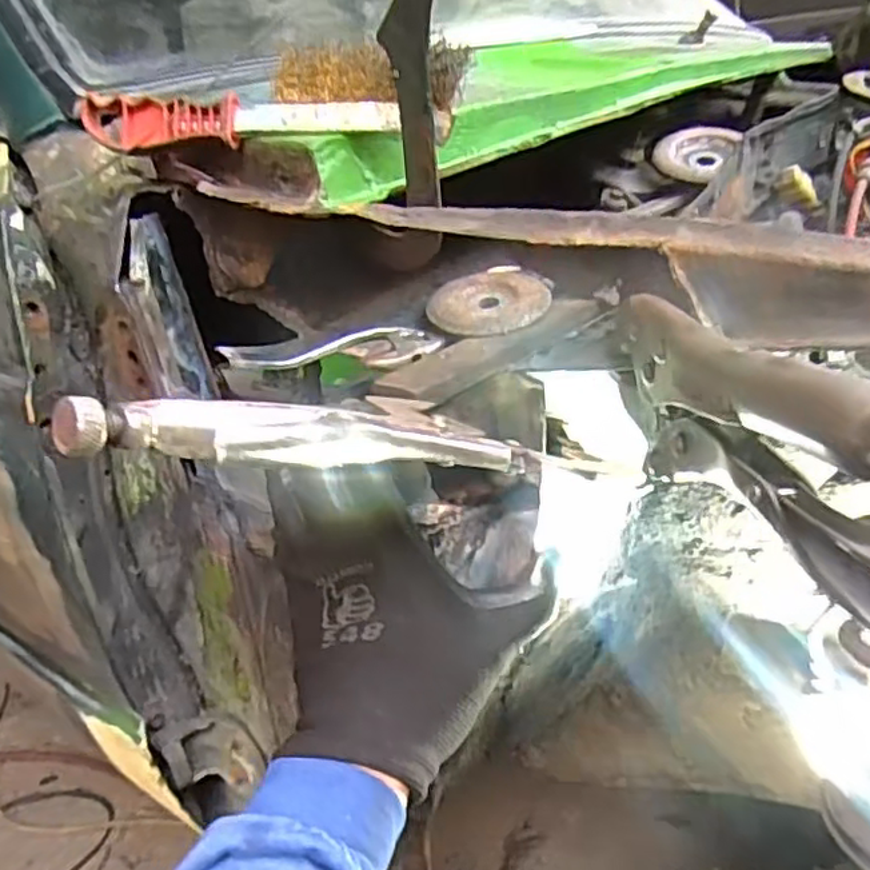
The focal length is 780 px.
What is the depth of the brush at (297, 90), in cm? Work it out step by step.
Edge pixels: (75, 105), (459, 92)
True size across the line of sight ≈ 21.7 cm
Size in the image = √((459 − 75)² + (105 − 92)²) = 384 px
Distance from the camera = focal length × true size / size in the image = 780 × 21.7 / 384 = 44.1 cm
